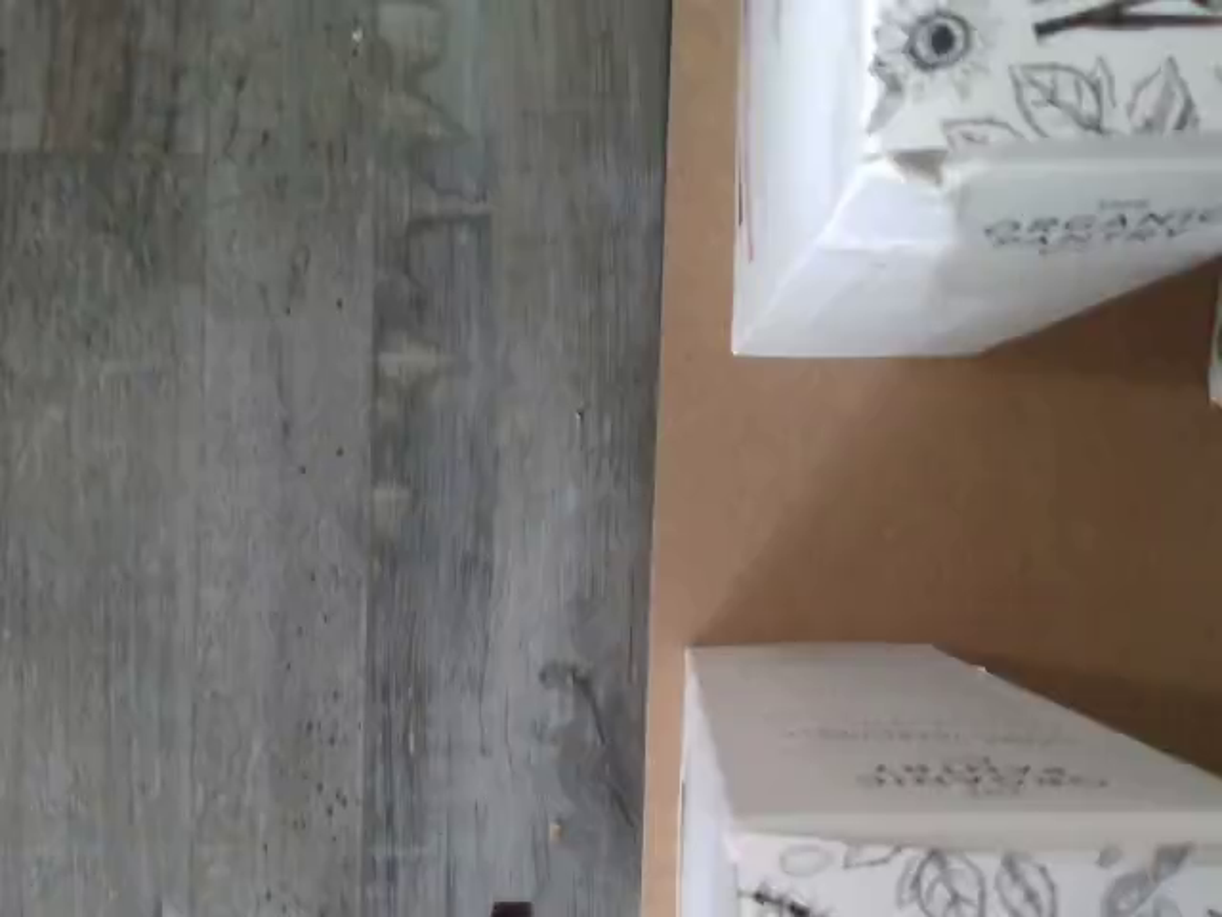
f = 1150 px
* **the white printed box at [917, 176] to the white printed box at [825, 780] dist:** 75mm
